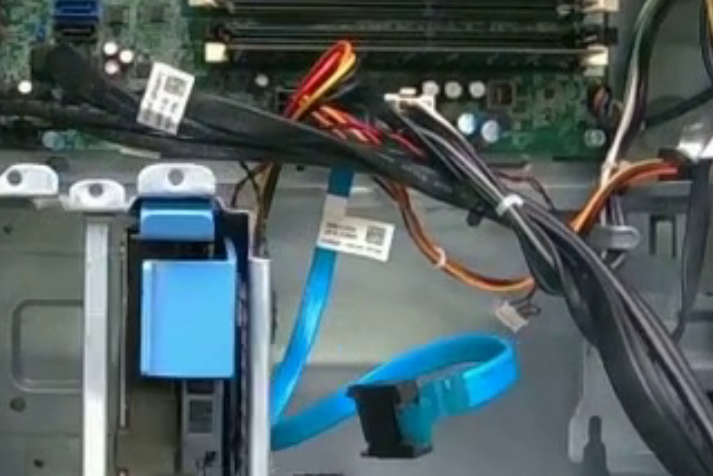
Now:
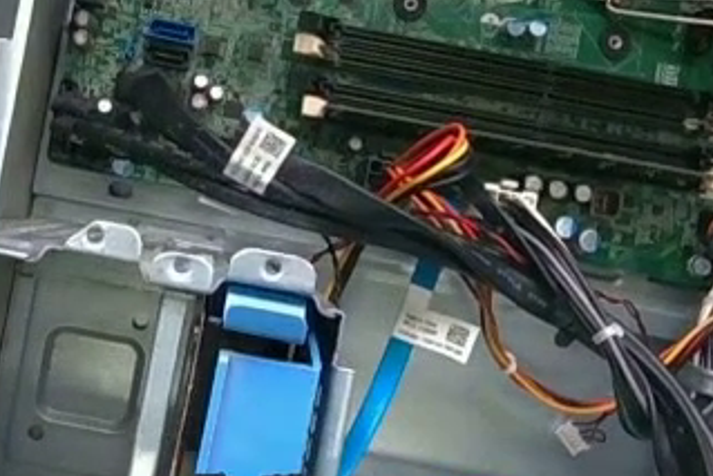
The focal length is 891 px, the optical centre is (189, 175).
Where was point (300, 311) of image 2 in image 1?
[207, 212]
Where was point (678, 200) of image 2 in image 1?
[566, 81]
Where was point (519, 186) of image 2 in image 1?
[417, 92]
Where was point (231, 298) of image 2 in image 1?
[144, 212]
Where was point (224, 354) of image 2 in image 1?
[147, 263]
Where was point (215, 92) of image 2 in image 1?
[125, 56]
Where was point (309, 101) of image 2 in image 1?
[211, 48]
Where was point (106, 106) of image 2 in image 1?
[26, 87]
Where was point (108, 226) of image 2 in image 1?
[24, 168]
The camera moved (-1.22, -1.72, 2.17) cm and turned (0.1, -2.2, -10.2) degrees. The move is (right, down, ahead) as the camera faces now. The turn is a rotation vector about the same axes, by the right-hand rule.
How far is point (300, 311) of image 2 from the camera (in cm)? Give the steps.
Match in image 1: (207, 212)
Lens distortion: small
With the camera's turn undone = (207, 212) rotated by (-0.1, 2.2, 10.2) degrees = (234, 219)
Shift in y = 219 − 311 = -92 px
Pixels from centre = 219 − 175 = 44 px
Depth = (focal length × move down − pixels from centre × move ahead) / shift = (891 × (-1.72) − 44 × 2.17) / (-92) = (-1532.52 − 95.48) / (-92) = -1628 / (-92) = 17.7 cm
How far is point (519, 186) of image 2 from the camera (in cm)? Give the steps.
Match in image 1: (417, 92)
Lens distortion: small
With the camera's turn undone = (417, 92) rotated by (-0.1, 2.2, 10.2) degrees = (465, 138)
Shift in x = 465 − 519 = -54 px
Pixels from centre = 465 − 189 = 276 px
Depth = (focal length × move right − pixels from centre × move ahead) / shift = (891 × (-1.22) − 276 × 2.17) / (-54) = (-1087.02 − 598.92) / (-54) = -1685.94 / (-54) = 31.2 cm
